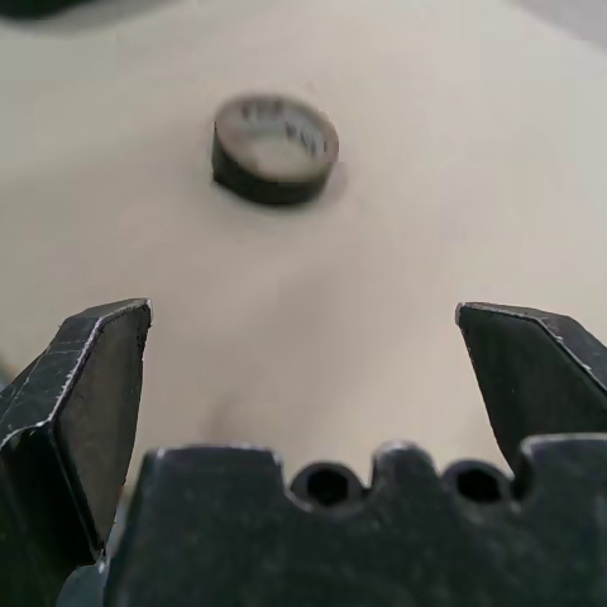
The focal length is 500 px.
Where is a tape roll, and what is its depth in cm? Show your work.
Pixel: (276, 146)
Endpoints: (213, 149), (338, 149)
Size in pixels = 338 - 213 = 125 px
Real size ≈ 5.1 cm
Depth = focal length * real size / size in pixels = 500 * 5.1 / 125 = 20.4 cm
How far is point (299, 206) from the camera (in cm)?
20.0
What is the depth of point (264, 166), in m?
0.19
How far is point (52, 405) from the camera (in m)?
0.06
